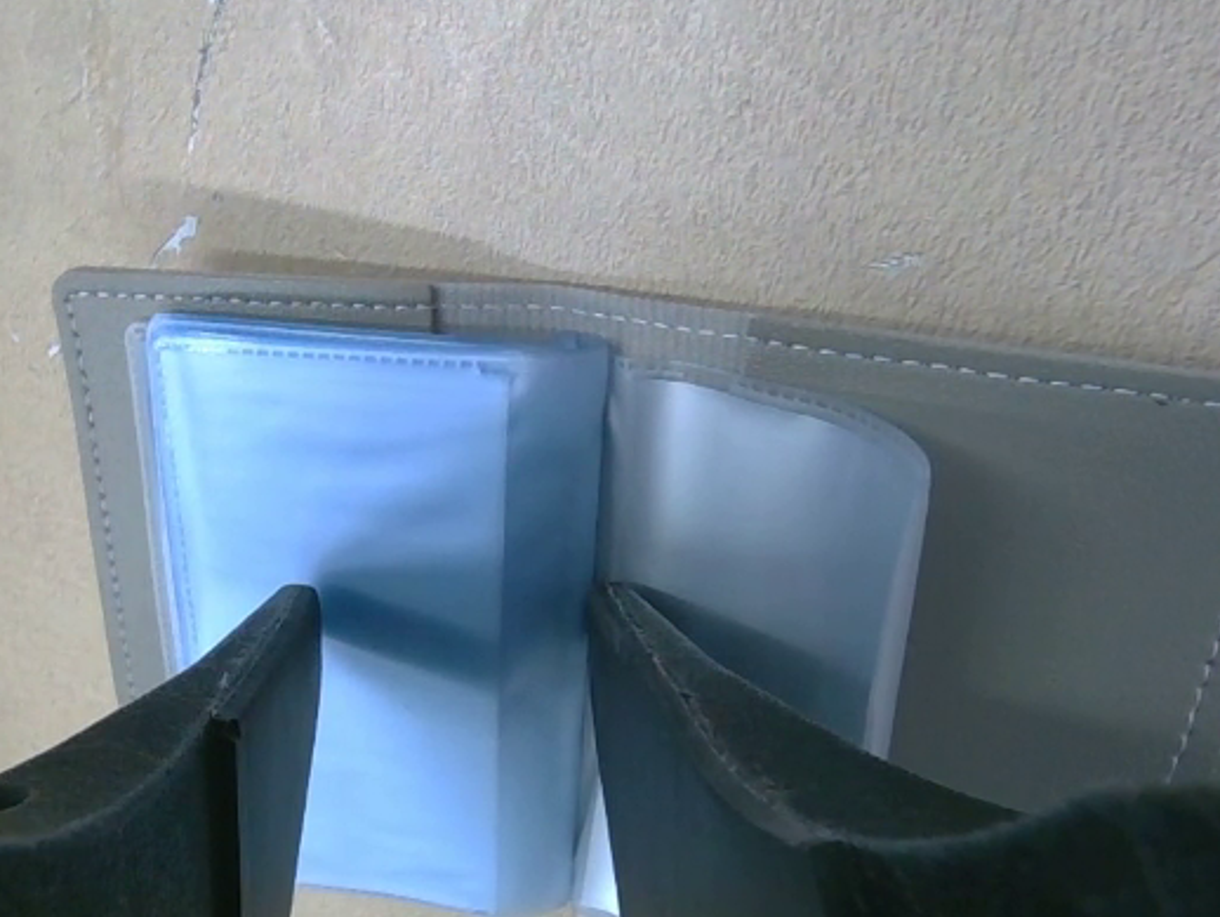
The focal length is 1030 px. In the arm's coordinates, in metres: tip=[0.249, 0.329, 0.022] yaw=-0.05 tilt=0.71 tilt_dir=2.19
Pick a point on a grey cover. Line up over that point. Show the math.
Grey cover: pixel (1122, 472)
Where the gripper would land: (453, 605)
Gap right in the image ≈ 0.080 m
Gap up in the image ≈ 0.030 m
Image right, in the arm's axes = (cos(yaw), sin(yaw)) = (cos(-0.05), sin(-0.05)) = (0.999, -0.050)
Image up, in the arm's axes = (-sin(yaw), cos(yaw)) = (0.050, 0.999)
Move = gap right × image right + gap up × image up = 0.080 × (0.999, -0.050) + 0.030 × (0.050, 0.999) = (0.081, 0.026) m
Goal = tip + move = (0.249, 0.329) + (0.081, 0.026) = (0.330, 0.355) m
Length of the move = √(0.081² + 0.026²) = 0.085 m
Lined up before moving (within 0.02 m)? 0.085 ≥ 0.02, so no
